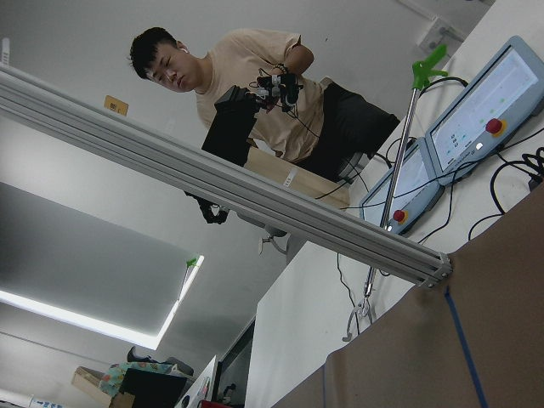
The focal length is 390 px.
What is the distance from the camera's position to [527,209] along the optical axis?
55.7 cm

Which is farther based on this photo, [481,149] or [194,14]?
[194,14]

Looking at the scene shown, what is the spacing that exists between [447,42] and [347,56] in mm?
556

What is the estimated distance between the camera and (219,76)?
159.8 cm

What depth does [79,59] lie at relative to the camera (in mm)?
2445

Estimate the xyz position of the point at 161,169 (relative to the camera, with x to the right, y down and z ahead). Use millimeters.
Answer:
(-156, -47, 552)

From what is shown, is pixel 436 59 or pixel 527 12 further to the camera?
pixel 436 59

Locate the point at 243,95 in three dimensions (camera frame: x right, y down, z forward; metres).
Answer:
(-0.090, -0.328, 1.202)

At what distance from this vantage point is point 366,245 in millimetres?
616

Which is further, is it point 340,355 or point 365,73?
point 365,73

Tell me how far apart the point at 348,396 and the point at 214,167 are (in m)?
0.545

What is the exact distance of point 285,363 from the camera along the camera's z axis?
136.8 cm

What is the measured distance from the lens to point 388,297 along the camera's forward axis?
0.961 m

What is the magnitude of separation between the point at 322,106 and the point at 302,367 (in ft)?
3.291

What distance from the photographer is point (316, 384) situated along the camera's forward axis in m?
0.912

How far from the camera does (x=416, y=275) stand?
65.3 centimetres

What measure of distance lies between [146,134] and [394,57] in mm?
2130

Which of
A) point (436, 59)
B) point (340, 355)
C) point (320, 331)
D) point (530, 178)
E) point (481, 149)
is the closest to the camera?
point (530, 178)

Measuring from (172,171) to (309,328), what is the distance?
0.914 m

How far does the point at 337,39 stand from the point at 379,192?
4.740 feet

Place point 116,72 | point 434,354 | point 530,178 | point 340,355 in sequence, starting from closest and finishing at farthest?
point 434,354 < point 530,178 < point 340,355 < point 116,72

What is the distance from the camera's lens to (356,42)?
2.272 m

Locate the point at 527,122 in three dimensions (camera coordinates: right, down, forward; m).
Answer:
(0.488, -0.153, 0.751)
